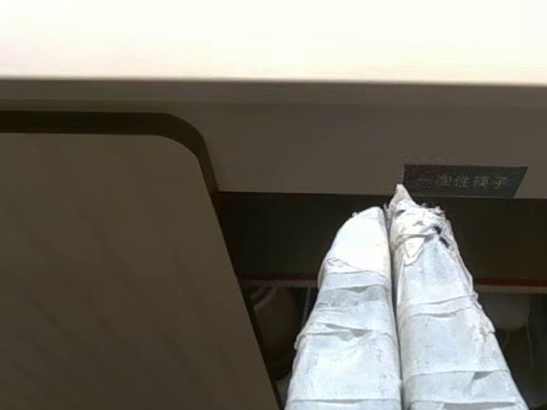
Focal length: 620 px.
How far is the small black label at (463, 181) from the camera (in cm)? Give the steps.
Physical span ≈ 7.0 cm
Opposite edges: (402, 181), (521, 182)
Apparent span = √((521 − 402)² + (182 − 181)²) = 119 px
Distance from the camera = focal length × physical span / apparent span = 620 × 7.0 / 119 = 36.5 cm
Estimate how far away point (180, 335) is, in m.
0.56
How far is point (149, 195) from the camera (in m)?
0.36
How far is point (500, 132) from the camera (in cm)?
31.3
